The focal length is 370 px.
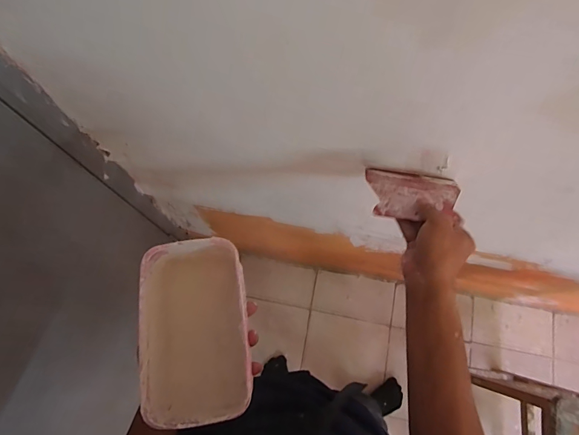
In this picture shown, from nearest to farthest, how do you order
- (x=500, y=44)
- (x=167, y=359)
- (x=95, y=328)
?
(x=500, y=44)
(x=167, y=359)
(x=95, y=328)

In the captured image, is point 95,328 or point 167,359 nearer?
point 167,359

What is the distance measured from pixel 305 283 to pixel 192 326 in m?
0.933

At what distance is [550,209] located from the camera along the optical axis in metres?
0.539

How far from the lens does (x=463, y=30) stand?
0.908ft

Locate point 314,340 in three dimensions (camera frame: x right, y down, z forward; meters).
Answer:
(0.091, 0.433, 1.307)

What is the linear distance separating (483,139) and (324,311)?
1019 millimetres

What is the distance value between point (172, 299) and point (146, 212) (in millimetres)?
499

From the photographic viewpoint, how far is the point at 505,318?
1.313 metres

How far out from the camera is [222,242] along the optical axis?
41.8cm

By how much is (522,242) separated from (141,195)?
78.4cm

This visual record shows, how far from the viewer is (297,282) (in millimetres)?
1349

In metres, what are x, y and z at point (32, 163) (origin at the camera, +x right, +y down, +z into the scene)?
(-0.337, -0.070, 0.492)

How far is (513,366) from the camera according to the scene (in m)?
1.289

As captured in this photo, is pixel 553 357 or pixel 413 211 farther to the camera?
pixel 553 357

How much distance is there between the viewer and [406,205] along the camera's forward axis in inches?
17.79

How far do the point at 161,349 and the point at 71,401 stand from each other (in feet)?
1.496

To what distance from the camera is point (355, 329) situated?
132.2cm

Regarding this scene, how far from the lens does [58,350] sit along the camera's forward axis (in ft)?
2.220

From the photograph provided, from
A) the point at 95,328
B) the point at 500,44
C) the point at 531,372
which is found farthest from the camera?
the point at 531,372

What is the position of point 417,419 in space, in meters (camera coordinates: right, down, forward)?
(0.131, 0.207, 0.377)

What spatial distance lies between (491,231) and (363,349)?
0.783 metres

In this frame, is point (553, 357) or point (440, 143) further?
point (553, 357)
